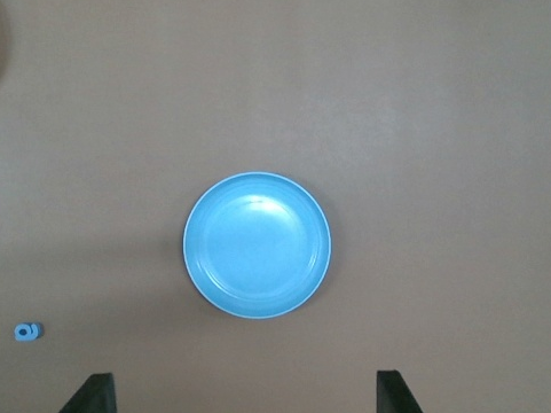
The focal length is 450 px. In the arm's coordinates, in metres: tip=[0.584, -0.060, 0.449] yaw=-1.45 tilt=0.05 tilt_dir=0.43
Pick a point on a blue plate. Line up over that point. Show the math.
Blue plate: pixel (257, 246)
Spot straight below the gripper: (270, 236)
Offset right in the picture ≈ -0.018 m
Offset up in the picture ≈ -0.013 m
Picture right, in the arm's axes = (cos(yaw), sin(yaw)) = (cos(-1.45), sin(-1.45)) = (0.121, -0.993)
Picture up, in the arm's axes = (-sin(yaw), cos(yaw)) = (0.993, 0.121)
Move = offset right × picture right + offset up × picture up = -0.018 × (0.121, -0.993) + (-0.013) × (0.993, 0.121) = (-0.015, 0.016) m
Goal = tip + move = (0.584, -0.060) + (-0.015, 0.016) = (0.569, -0.044) m
Distance to move = √((-0.015)² + 0.016²) = 0.022 m
Lined up before the move (within 0.02 m)? 0.022 ≥ 0.02, so no
